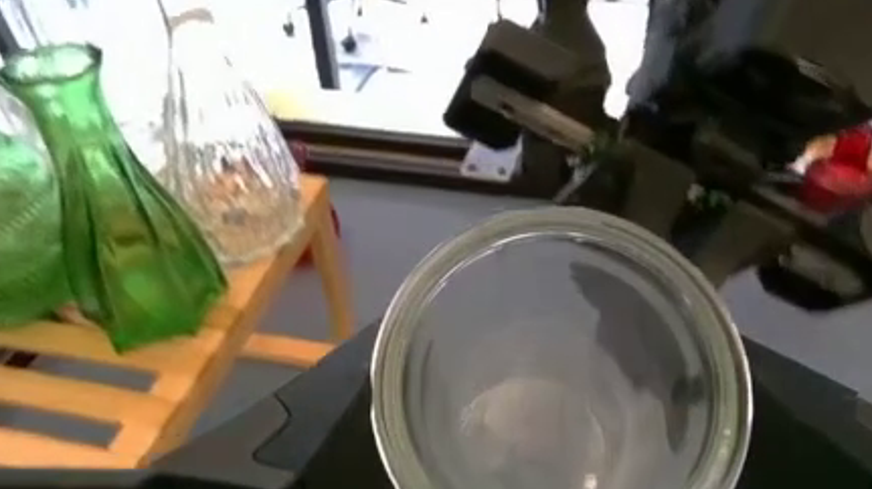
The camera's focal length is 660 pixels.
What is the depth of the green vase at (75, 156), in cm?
26.4
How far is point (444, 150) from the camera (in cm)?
69.8
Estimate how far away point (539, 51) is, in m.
0.215
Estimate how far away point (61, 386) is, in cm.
27.7
